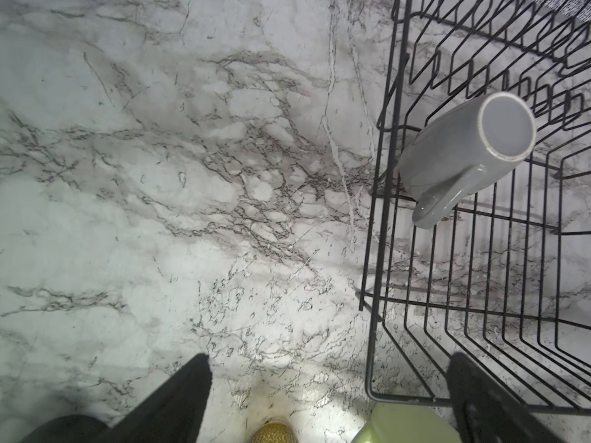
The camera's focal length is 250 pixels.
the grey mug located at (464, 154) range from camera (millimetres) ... 181
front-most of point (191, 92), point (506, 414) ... point (506, 414)
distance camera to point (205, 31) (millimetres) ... 300
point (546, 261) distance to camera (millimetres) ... 295
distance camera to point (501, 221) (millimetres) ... 296
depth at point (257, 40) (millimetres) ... 303
